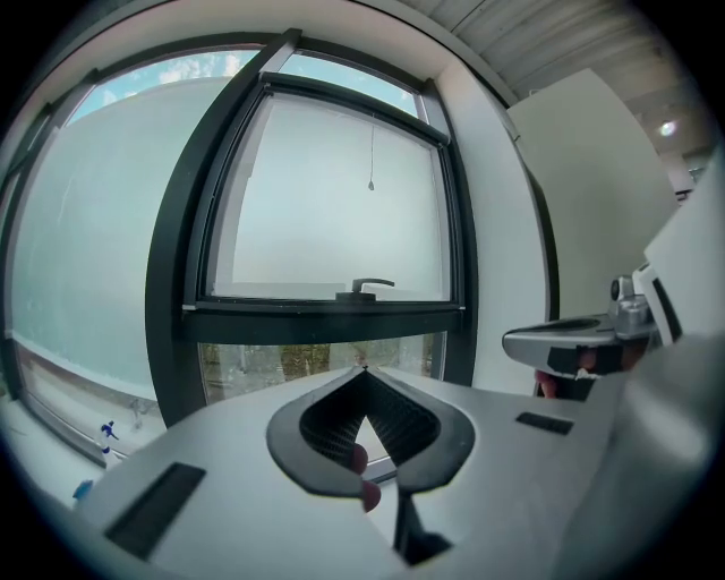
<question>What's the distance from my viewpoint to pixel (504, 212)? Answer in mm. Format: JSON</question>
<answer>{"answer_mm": 487}</answer>
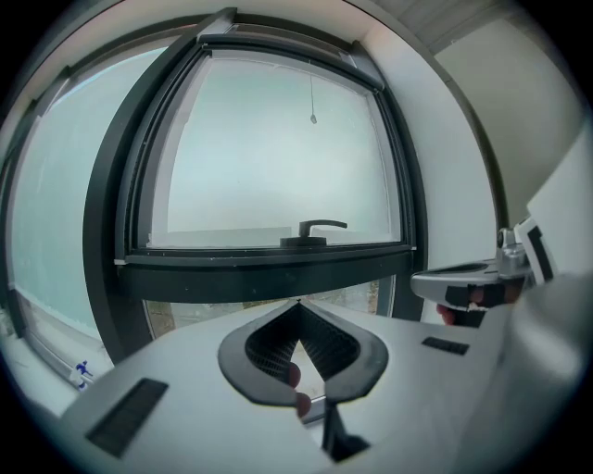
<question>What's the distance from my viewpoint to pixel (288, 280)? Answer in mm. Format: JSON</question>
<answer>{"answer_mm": 294}</answer>
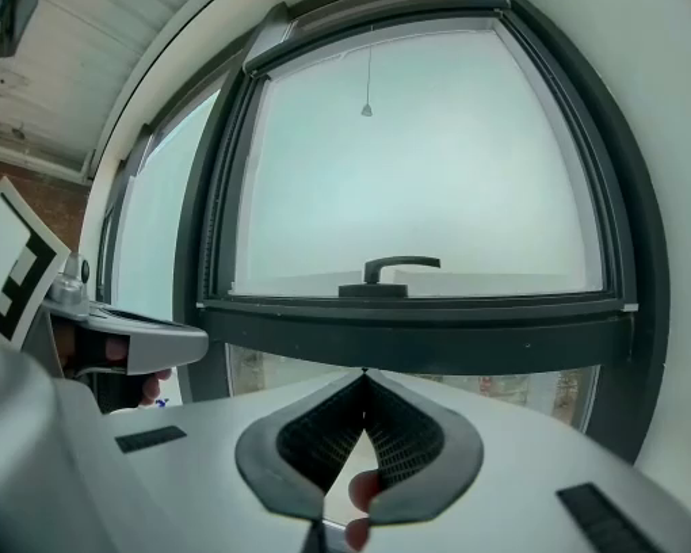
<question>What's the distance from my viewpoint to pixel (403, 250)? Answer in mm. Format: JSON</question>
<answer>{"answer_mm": 354}</answer>
